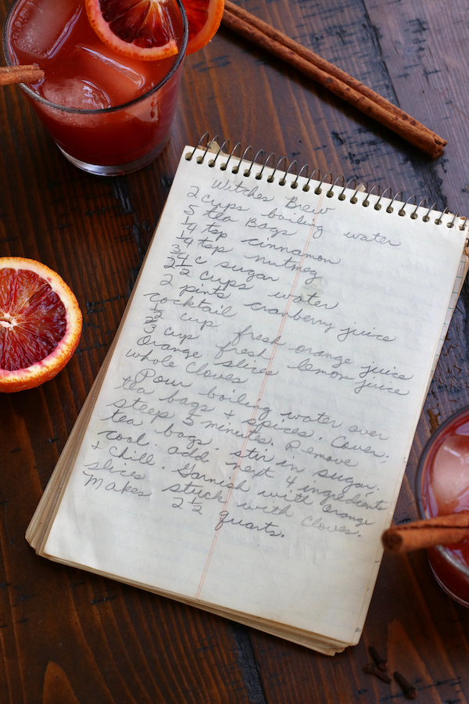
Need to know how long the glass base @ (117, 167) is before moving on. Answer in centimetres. 5.0 cm.
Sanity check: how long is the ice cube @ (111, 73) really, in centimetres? 3.7 cm.
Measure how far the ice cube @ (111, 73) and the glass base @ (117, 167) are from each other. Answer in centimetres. 5.4 cm.
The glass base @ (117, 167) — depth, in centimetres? 43.0 cm.
